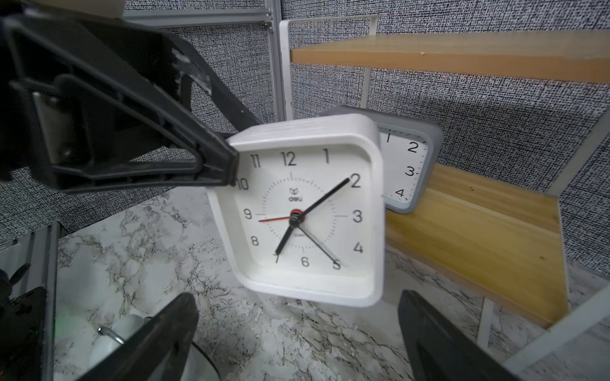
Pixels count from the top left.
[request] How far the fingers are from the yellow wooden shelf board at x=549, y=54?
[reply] The distance from the fingertips to the yellow wooden shelf board at x=549, y=54 is 18 cm.
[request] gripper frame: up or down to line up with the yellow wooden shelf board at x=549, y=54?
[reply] To aim directly at the yellow wooden shelf board at x=549, y=54, the end effector must shift, in its own frame, up.
